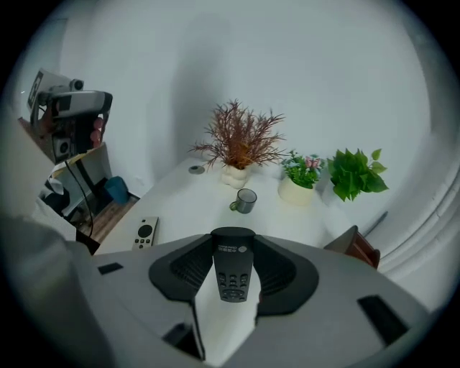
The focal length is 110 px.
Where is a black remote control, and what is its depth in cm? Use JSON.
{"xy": [232, 277], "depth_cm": 10.3}
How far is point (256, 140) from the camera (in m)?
0.28
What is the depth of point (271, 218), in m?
0.31
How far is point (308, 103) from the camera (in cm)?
29.7
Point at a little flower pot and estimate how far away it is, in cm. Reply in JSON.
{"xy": [302, 180], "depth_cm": 33.2}
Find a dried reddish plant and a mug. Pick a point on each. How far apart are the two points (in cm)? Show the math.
Dried reddish plant: at (241, 140), depth ≈ 29.2 cm
Mug: at (246, 201), depth ≈ 28.2 cm
Gap in the image plane ≈ 16.8 cm
Depth gap = 29.2 - 28.2 = 1.0 cm
Straight-line distance = √(gap in the image plane² + depth gap²) = √(16.8² + 1.0²) = 16.8 cm
